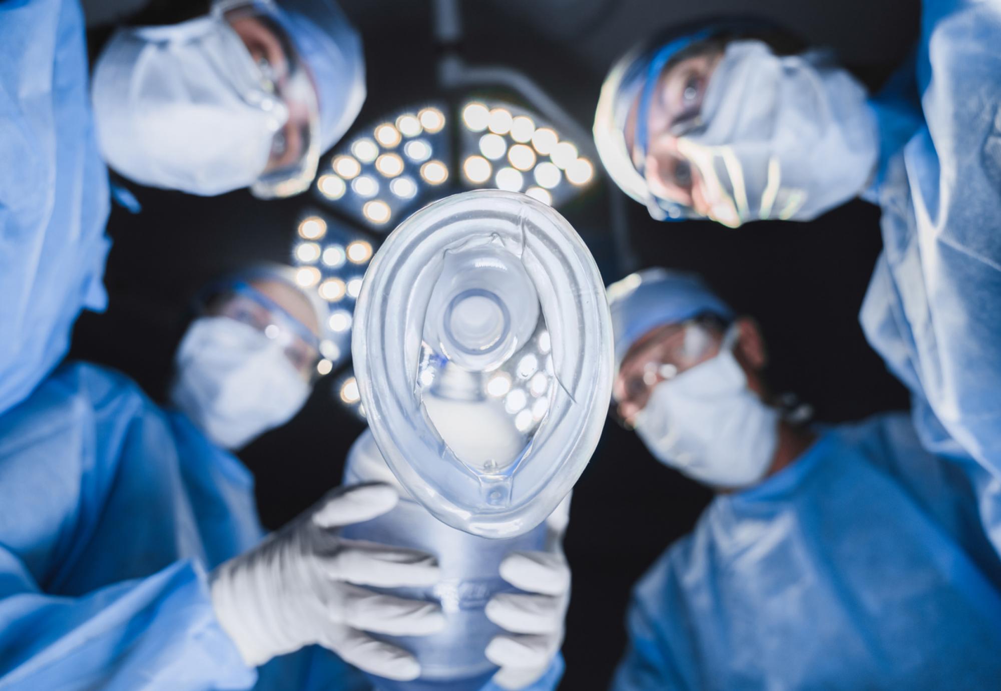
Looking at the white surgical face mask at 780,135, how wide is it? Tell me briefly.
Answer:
144 mm wide.
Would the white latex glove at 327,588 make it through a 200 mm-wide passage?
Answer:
yes
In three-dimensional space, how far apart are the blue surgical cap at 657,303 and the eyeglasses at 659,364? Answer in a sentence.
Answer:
I get 56 mm.
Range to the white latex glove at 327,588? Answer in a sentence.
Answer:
The depth is 461 mm.
